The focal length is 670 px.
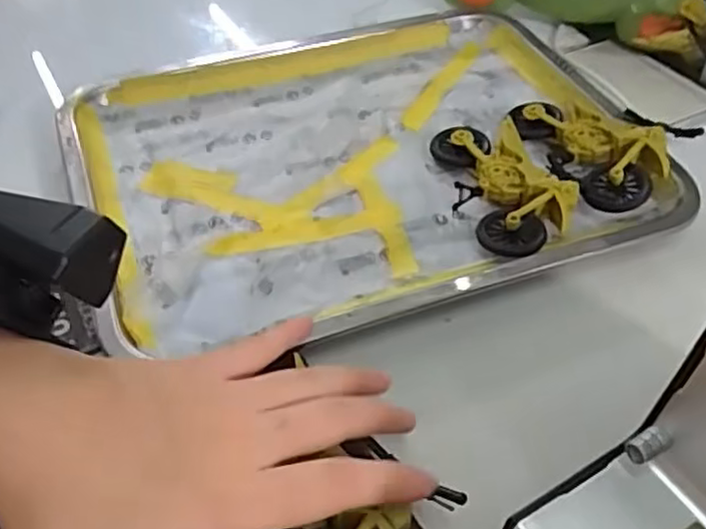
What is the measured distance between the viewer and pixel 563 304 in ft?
1.21

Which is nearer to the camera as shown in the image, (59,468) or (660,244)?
(59,468)

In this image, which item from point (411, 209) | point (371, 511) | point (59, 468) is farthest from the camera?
point (411, 209)

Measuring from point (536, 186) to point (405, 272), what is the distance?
9.2cm

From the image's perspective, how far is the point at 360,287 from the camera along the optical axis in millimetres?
369

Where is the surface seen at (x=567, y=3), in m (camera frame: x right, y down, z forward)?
(0.171, -0.209, 0.537)

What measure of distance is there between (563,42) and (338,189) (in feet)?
0.87

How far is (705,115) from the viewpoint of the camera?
1.582 ft

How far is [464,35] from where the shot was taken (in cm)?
52.8

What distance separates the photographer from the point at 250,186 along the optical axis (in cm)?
41.1

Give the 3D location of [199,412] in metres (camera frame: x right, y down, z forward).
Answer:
(-0.054, 0.051, 0.234)

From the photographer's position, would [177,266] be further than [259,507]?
Yes

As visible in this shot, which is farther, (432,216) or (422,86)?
(422,86)

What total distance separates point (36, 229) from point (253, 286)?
145 millimetres

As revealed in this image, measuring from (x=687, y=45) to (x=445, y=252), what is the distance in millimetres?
279

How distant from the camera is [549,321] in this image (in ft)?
1.19

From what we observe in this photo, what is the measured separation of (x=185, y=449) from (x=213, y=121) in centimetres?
28.1

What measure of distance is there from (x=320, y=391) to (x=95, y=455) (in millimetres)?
88

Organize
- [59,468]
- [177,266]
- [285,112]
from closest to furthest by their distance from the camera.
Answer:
[59,468] → [177,266] → [285,112]

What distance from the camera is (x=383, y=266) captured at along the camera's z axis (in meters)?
0.38

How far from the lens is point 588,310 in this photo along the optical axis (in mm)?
370

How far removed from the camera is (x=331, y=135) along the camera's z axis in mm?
443

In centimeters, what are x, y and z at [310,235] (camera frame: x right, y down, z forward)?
(-2.4, -1.7, 38.8)
